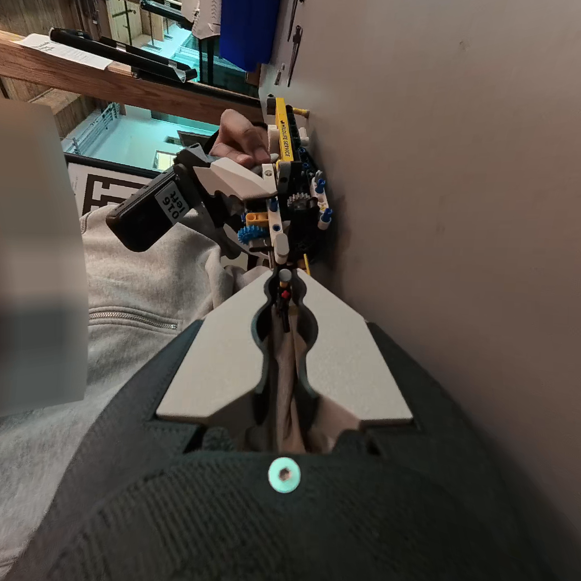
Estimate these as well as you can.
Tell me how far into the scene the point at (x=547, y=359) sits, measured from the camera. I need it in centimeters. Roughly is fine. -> 7 cm
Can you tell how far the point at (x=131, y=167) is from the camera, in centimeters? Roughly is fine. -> 78 cm
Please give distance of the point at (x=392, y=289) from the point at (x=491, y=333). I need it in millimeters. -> 49 mm
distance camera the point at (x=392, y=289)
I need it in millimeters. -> 126 mm
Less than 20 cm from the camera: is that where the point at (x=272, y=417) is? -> no
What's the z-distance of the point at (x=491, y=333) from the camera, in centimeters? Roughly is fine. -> 8 cm
